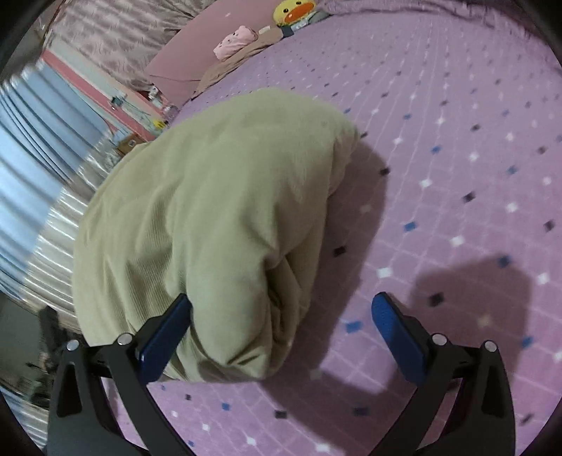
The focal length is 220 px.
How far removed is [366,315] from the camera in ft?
0.319

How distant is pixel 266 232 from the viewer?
9.1 cm

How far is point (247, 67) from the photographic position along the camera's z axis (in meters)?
0.684

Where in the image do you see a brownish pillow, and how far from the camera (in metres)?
(232, 66), 0.970 metres

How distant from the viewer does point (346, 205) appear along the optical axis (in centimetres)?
13.6

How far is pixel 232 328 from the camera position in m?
0.081

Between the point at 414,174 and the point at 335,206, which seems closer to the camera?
the point at 414,174

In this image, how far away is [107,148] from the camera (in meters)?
1.546

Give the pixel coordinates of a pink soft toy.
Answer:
[233,43]

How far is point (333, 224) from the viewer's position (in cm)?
13.5

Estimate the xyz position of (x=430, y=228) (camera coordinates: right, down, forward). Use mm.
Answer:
(77, -1, 94)

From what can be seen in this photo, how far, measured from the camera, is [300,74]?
305mm

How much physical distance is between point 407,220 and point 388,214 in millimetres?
13

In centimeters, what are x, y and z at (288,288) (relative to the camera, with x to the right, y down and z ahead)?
(0.3, 2.7, 9.9)

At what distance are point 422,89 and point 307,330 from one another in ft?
0.736

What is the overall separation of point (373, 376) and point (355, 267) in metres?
0.060

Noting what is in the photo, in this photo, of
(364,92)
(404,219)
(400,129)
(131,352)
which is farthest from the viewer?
(364,92)

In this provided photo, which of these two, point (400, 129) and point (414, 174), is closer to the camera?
point (414, 174)

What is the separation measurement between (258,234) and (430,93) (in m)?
0.196
